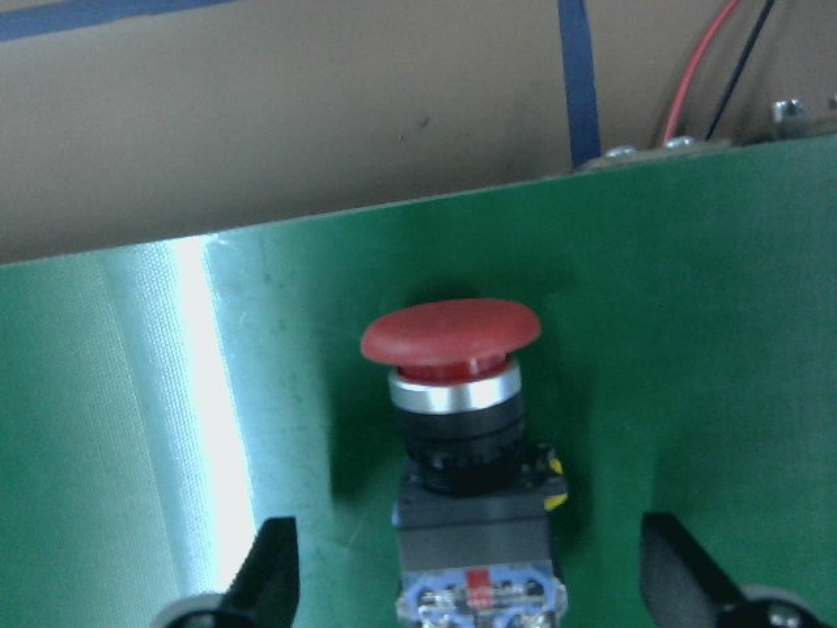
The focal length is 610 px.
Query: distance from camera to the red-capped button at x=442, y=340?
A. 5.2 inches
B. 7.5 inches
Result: A
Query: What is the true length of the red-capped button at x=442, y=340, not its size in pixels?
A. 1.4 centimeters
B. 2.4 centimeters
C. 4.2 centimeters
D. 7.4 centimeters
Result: C
